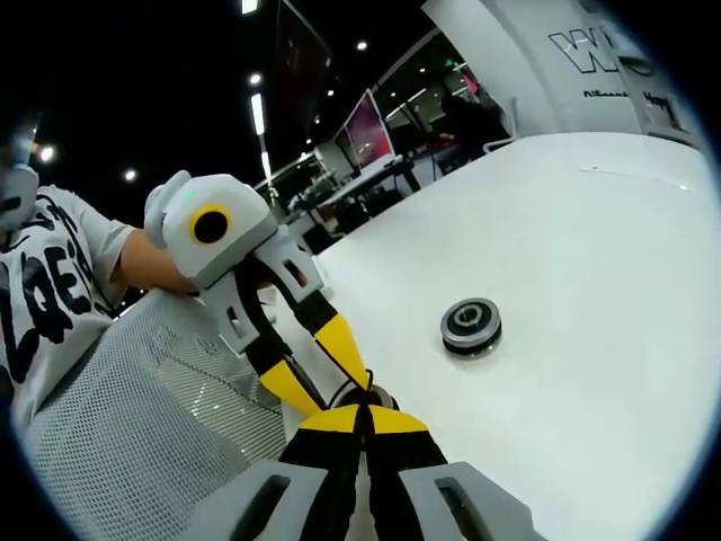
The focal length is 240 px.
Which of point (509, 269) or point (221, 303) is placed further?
point (509, 269)

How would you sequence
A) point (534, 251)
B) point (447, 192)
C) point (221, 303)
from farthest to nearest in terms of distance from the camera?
point (447, 192) → point (534, 251) → point (221, 303)

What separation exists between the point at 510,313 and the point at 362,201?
10.131 feet

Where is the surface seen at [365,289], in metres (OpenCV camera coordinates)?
(0.004, 0.001, 0.303)

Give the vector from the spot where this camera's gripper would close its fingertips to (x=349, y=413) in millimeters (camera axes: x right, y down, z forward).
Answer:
(-10, -7, -32)

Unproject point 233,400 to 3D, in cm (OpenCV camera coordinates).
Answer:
(-12.4, 10.8, 18.6)

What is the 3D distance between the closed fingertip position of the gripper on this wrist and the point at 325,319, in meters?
0.052

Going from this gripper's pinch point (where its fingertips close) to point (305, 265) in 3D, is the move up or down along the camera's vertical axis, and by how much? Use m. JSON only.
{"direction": "up", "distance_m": 0.077}

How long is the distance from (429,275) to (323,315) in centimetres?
14.7

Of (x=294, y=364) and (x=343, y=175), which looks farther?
(x=343, y=175)

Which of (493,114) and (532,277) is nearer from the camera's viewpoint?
(532,277)

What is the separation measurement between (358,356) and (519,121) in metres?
2.314

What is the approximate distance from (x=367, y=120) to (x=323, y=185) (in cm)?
326.2

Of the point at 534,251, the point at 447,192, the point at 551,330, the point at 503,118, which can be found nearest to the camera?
the point at 551,330

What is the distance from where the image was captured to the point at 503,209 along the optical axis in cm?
28.6

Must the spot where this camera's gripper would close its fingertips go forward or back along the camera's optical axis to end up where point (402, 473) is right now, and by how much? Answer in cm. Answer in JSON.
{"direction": "back", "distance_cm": 7.6}

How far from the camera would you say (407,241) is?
366 millimetres

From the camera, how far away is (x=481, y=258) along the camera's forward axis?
0.222m

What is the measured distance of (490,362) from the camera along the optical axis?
0.128 m

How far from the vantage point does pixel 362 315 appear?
0.255 metres

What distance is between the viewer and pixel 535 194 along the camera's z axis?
269 mm

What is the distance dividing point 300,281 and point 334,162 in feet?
17.014

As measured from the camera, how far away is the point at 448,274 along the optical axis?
0.232m

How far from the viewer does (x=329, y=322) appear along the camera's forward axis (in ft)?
0.453

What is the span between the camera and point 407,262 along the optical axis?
12.00 inches

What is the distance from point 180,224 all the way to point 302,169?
4.897 metres

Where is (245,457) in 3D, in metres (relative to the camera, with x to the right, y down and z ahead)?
(-0.097, 0.139, 0.142)
